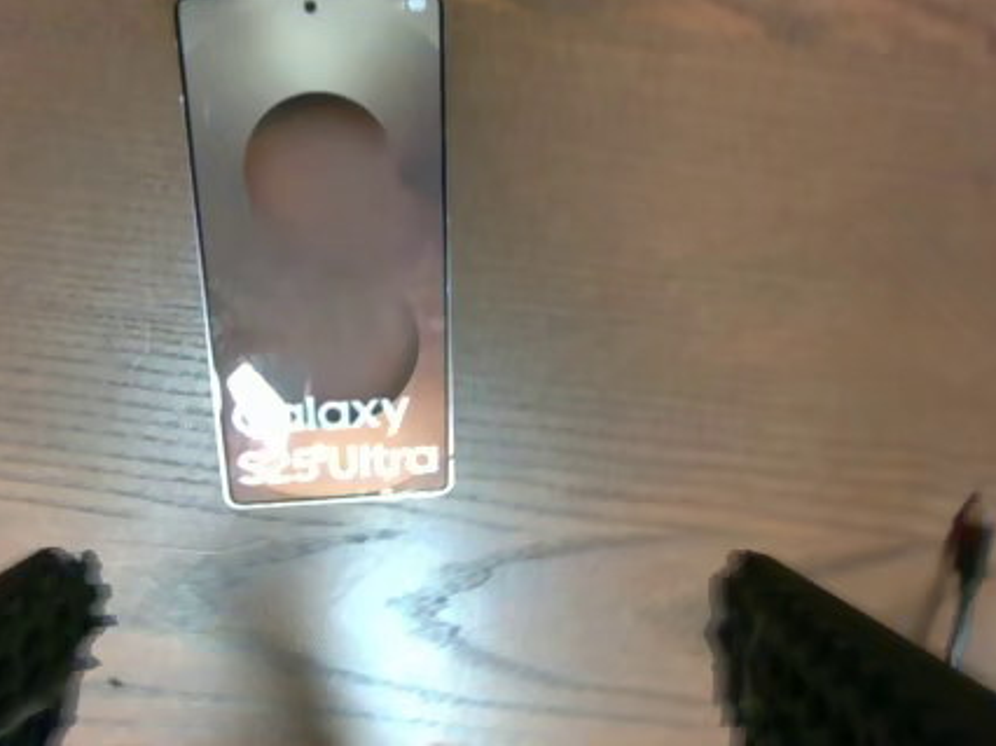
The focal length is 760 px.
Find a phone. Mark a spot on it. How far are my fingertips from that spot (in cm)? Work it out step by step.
Where the fingertips would meet: pixel (401, 595), depth ≈ 9.5 cm
Phone: pixel (312, 59), depth ≈ 22.0 cm
Forward = object depth - fingertip depth = 22.0 - 9.5 = 12.5 cm
Right of the fingertips ≈ -2.7 cm
Down from the fingertips ≈ -11.1 cm
Straight-line distance = √(forward² + right² + down²) = √(12.5² + (-2.7)² + (-11.1)²) = 16.9 cm
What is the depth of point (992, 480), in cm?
30.4
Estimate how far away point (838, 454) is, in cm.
29.2
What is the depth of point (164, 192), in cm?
23.3
